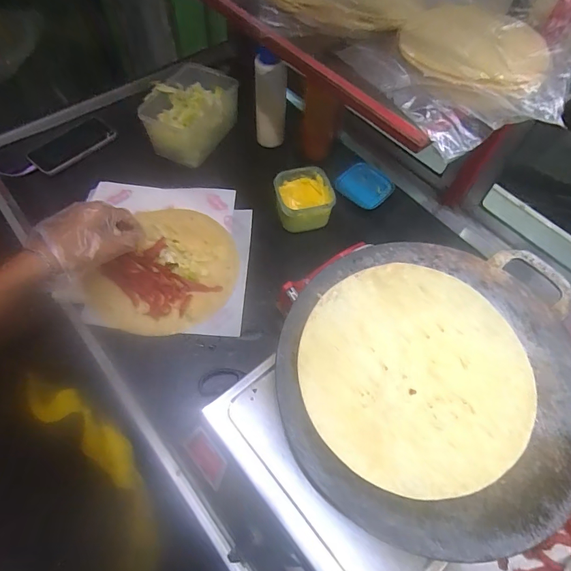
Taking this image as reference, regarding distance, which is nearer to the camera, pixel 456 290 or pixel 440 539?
pixel 440 539

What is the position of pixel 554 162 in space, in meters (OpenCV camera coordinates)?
(0.819, -0.375, 1.169)

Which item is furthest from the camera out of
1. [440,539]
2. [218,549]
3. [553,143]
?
[553,143]

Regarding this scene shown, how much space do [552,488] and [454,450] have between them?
91 millimetres

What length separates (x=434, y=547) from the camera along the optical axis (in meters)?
0.346

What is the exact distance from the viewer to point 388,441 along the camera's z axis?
39.8 cm

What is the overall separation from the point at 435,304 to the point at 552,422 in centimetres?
17.0

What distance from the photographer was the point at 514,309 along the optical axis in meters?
0.470

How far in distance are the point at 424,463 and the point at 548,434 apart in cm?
13.8

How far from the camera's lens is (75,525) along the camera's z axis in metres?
0.398

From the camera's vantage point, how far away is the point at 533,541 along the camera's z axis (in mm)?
349

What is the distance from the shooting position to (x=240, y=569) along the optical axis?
45.4cm

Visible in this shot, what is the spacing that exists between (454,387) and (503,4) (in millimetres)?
499

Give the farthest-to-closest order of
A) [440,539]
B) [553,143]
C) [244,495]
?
1. [553,143]
2. [244,495]
3. [440,539]

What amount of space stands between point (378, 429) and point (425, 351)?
0.109 metres

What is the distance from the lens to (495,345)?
45.4 centimetres

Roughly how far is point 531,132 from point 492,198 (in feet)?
1.860

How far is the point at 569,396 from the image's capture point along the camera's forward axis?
418 mm

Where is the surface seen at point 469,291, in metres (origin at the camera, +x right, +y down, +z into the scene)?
(0.227, 0.008, 0.473)

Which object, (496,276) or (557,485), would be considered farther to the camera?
(496,276)

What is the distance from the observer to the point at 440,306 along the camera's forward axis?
46.5 centimetres

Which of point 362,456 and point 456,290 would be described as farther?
point 456,290

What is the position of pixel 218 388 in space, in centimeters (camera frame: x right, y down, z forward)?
(-11.4, 17.5, 65.1)
